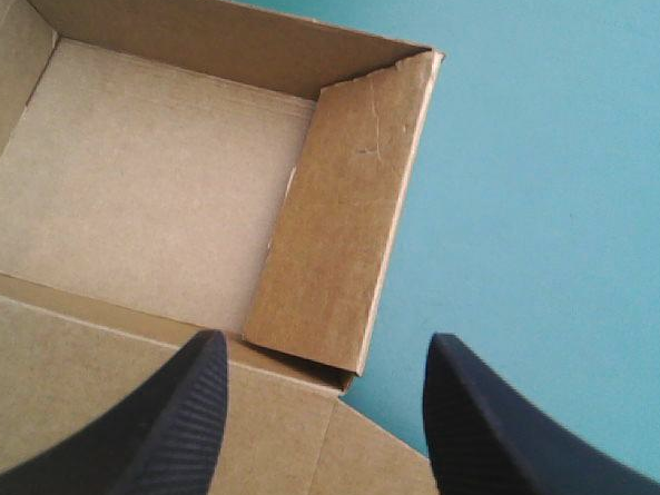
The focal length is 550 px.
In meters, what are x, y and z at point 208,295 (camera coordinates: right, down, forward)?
(-0.081, 0.032, 0.367)

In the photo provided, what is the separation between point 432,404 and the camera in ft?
0.375

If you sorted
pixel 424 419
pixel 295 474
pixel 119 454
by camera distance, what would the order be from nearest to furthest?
pixel 119 454 → pixel 424 419 → pixel 295 474

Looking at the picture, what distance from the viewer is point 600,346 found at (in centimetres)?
37.0

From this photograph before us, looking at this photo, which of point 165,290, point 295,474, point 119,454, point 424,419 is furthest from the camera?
point 165,290

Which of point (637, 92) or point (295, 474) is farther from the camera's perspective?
point (637, 92)

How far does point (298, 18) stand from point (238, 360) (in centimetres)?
18.8

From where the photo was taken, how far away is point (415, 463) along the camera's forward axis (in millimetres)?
261

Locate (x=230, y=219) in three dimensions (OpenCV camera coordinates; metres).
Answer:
(-0.068, -0.019, 0.377)

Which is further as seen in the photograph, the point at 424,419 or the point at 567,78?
the point at 567,78

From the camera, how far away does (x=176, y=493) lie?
0.286 feet

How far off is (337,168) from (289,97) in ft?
0.327

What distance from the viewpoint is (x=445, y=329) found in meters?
0.369

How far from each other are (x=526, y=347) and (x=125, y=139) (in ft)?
1.012

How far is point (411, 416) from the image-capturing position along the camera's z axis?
0.358 meters

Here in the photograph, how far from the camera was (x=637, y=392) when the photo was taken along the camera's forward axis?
0.365 metres

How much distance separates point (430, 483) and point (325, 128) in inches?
8.31

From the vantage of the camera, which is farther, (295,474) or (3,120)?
(3,120)

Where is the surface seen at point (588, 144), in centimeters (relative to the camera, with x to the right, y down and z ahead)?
(18.3, -7.4, 39.5)

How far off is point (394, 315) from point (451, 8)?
236 mm

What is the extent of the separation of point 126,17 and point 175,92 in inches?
2.38

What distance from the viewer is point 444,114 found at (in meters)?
0.397

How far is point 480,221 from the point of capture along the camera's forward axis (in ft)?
1.256
